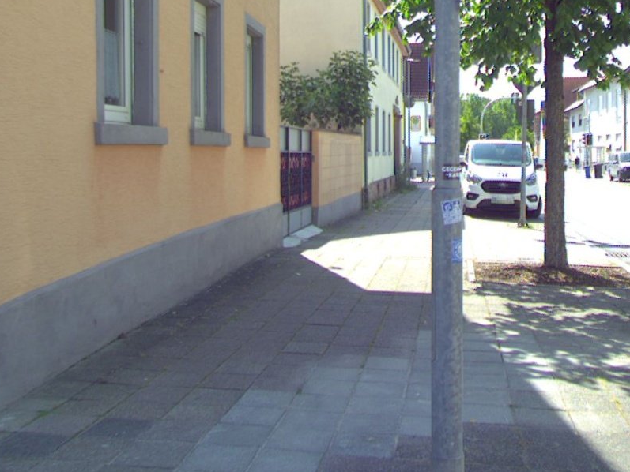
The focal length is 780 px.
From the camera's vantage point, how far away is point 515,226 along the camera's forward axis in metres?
16.3

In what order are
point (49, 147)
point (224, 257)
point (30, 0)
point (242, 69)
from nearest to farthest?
point (30, 0), point (49, 147), point (224, 257), point (242, 69)

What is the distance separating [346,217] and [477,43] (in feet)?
32.8

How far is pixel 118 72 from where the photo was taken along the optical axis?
6.66m

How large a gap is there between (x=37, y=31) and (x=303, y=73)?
17458 mm

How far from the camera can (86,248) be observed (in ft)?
17.8

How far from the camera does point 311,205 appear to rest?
1535 centimetres

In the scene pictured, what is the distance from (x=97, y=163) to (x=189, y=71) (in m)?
2.19

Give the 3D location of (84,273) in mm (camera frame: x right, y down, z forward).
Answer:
(-1515, 226, 5363)

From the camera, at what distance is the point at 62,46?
198 inches

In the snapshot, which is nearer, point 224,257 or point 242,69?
point 224,257

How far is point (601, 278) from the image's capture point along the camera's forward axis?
8812 mm

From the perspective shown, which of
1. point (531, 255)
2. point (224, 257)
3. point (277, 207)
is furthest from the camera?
point (277, 207)

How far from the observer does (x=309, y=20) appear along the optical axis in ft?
70.6

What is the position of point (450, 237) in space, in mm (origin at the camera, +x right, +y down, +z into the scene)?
(2445, 10, 14088)

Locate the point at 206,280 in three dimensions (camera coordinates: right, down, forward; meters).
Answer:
(-1.09, 0.42, 8.19)

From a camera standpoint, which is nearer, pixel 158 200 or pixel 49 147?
pixel 49 147

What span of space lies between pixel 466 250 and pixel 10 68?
867 centimetres

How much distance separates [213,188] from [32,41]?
3.89 metres

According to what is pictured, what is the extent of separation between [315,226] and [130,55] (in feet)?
28.3

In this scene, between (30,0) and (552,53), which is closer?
(30,0)

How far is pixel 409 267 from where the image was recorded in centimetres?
965

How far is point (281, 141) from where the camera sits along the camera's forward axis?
12.9 metres
